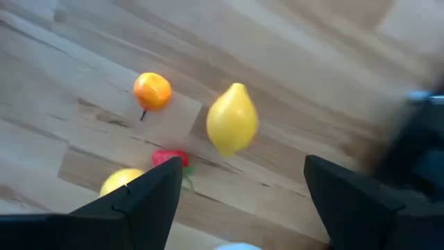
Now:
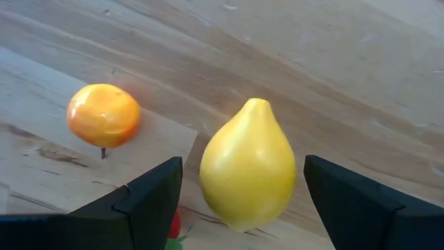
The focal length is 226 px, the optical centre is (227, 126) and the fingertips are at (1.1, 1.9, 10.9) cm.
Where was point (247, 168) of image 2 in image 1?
[232, 119]
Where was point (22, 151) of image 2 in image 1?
[84, 116]
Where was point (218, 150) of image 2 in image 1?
[217, 110]
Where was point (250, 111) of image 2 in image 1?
[234, 89]
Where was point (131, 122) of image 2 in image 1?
[169, 94]
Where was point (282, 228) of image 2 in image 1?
[249, 167]
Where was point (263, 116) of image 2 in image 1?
[241, 92]
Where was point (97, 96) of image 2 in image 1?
[152, 78]
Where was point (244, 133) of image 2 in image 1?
[231, 101]
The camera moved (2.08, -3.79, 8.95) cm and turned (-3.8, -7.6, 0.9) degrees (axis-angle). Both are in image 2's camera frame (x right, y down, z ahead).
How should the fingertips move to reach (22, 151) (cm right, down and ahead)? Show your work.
In image 1: (84, 116)
Lens distortion: small
With the camera's turn undone = (84, 116) rotated by (3.8, 7.6, -0.9) degrees = (122, 104)
Parallax in x = 122 - 22 = 100 px
Pixels from centre = 122 - 227 = -105 px
Depth = (focal length * move right - pixels from centre * move ahead) / parallax = (226 * 2.08 - (-105) * 8.95) / 100 = (470.08 - (-939.75)) / 100 = 1409.83 / 100 = 14.1 cm
Right of the camera ~ -13.0 cm
Down from the camera ~ 1.6 cm
Offset = (right, down, depth) - fingertips = (-13.0, 1.6, 14.1) - (1.1, 1.9, 10.9) = (-14.1, -0.3, 3.2) cm
Is that point where the fingertips would close? no
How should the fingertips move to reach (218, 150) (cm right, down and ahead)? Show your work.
In image 1: (217, 110)
Lens distortion: small
With the camera's turn undone = (217, 110) rotated by (3.8, 7.6, -0.9) degrees = (247, 95)
Parallax in y = 95 - 150 = -55 px
Pixels from centre = 95 - 126 = -31 px
Depth = (focal length * move down - pixels from centre * move ahead) / parallax = (226 * (-3.79) - (-31) * 8.95) / (-55) = (-856.54 - (-277.45)) / (-55) = -579.09 / (-55) = 10.5 cm
Right of the camera = (x - centre x) * depth / focal length = (218 - 227) * 10.5 / 226 = -0.4 cm
Down from the camera = (y - centre y) * depth / focal length = (150 - 126) * 10.5 / 226 = 1.1 cm
Offset = (right, down, depth) - fingertips = (-0.4, 1.1, 10.5) - (1.1, 1.9, 10.9) = (-1.5, -0.8, -0.4) cm
Is that point where the fingertips would close? yes
